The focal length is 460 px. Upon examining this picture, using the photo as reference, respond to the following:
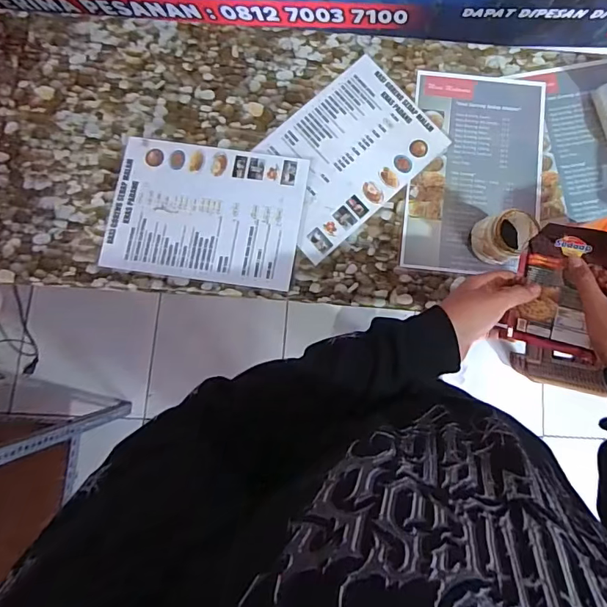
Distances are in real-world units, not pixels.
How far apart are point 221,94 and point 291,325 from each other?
0.895m

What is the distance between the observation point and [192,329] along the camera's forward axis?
64.66 inches

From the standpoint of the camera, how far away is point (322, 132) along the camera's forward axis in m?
0.716

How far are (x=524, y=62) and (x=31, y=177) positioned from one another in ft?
2.709

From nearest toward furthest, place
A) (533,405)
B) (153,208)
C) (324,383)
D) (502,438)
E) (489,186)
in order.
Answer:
(502,438)
(324,383)
(489,186)
(153,208)
(533,405)

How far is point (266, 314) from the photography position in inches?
63.98

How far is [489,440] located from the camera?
40.5 centimetres

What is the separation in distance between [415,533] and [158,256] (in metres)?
0.613

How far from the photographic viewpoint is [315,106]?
71.5 centimetres

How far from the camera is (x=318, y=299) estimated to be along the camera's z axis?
737mm

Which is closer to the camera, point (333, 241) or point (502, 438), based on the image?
point (502, 438)

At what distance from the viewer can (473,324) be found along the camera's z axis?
47.8cm

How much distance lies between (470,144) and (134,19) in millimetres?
609

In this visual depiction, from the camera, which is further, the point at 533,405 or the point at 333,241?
the point at 533,405

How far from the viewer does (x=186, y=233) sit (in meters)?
0.764

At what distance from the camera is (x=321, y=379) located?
0.449 meters

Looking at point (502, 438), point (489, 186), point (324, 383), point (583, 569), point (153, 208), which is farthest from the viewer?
point (153, 208)

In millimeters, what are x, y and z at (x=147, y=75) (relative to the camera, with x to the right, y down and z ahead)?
(-255, -382, 766)

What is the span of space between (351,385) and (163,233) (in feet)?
1.480

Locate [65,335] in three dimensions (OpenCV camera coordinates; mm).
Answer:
(-701, 68, 1625)

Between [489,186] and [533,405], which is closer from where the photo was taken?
[489,186]

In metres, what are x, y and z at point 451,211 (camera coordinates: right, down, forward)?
(0.236, -0.146, 0.689)

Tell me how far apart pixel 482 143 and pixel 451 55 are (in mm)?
161
